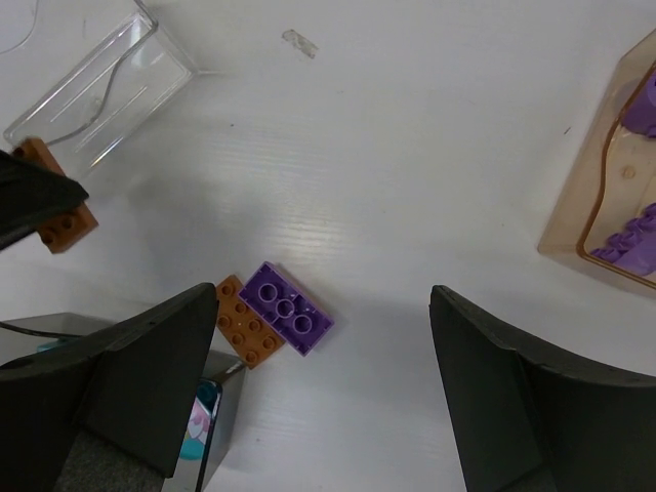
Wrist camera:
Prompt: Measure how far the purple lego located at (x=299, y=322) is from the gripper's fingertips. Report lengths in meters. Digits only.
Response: 0.135

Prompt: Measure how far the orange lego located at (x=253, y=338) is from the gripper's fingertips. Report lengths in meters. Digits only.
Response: 0.156

